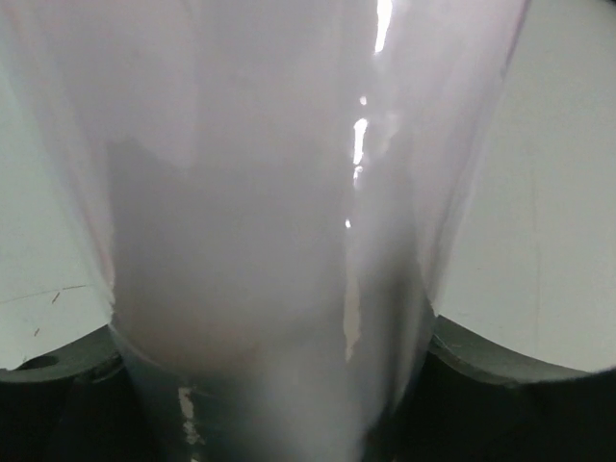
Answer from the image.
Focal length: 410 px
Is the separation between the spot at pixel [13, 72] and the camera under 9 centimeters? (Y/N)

N

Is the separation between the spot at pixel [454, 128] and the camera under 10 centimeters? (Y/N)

N

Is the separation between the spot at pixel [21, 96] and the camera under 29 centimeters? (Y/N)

Y

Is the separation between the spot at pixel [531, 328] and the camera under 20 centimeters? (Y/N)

N

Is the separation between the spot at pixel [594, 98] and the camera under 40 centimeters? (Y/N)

Y

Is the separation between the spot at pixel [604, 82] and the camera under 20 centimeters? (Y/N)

N

